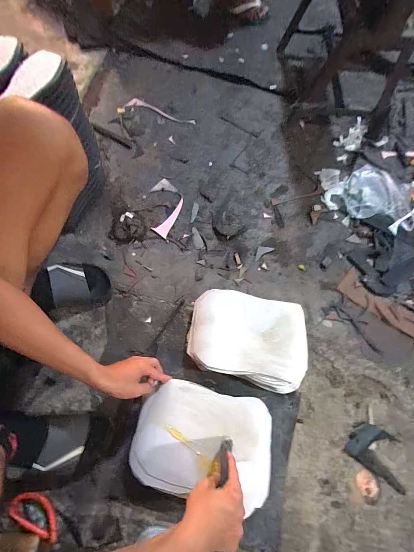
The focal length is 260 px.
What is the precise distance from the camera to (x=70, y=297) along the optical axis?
60.9cm

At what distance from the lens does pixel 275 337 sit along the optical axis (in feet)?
1.92

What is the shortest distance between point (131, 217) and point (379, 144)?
0.89 metres

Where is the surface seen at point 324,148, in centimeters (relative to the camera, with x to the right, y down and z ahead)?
(40.2, -43.5, 98.7)

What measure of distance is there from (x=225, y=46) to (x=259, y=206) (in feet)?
2.20

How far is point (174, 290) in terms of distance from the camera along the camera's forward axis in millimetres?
681

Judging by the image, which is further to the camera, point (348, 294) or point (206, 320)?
point (348, 294)

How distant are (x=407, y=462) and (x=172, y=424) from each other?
1.700 ft

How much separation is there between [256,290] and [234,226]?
0.705 feet

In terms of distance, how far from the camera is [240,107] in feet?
3.47

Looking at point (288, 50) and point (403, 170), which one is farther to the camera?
point (288, 50)

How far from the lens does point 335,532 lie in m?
0.49

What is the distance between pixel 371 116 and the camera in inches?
38.87

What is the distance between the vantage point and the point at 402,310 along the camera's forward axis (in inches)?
29.33

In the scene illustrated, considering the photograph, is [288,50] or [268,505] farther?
[288,50]

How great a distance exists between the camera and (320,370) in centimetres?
61.9

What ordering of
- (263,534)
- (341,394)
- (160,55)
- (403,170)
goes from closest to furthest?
(263,534) < (341,394) < (403,170) < (160,55)

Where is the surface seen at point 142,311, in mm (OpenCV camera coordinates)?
(-163, 91, 638)

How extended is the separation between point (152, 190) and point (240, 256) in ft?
1.16

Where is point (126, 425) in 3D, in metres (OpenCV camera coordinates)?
(-0.177, 0.328, 0.536)

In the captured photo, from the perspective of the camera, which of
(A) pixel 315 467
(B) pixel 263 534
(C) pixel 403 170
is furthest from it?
(C) pixel 403 170

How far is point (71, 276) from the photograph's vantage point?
0.61 m

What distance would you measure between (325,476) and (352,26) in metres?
1.22
